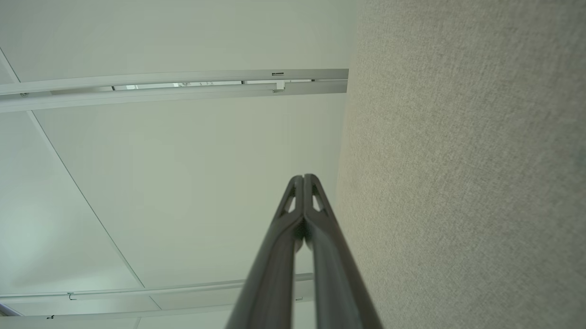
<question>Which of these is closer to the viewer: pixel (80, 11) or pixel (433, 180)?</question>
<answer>pixel (433, 180)</answer>
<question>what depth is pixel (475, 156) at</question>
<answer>about 0.147 m</answer>
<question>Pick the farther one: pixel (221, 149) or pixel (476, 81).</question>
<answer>pixel (221, 149)</answer>
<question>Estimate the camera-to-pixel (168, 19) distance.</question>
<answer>about 0.588 m</answer>
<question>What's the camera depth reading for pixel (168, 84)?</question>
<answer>about 0.651 m</answer>
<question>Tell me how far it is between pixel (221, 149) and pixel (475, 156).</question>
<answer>about 0.716 m</answer>
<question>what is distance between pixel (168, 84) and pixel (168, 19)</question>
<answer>about 0.165 m</answer>
